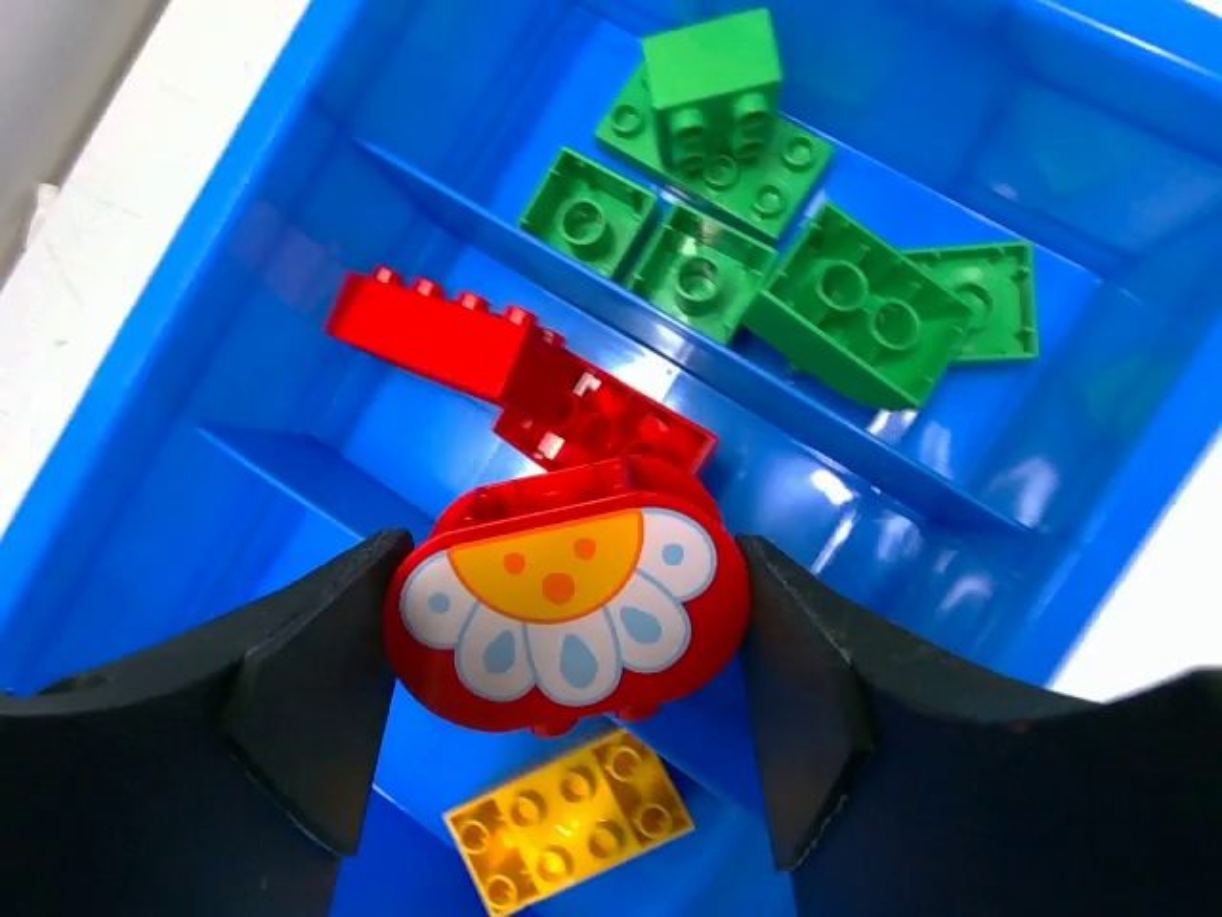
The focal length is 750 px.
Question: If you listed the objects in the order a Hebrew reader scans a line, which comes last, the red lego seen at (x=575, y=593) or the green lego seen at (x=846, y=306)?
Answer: The red lego.

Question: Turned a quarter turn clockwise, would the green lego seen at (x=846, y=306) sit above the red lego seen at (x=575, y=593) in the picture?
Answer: No.

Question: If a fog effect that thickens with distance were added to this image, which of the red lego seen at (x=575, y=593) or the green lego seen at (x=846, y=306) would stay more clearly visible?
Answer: The red lego.

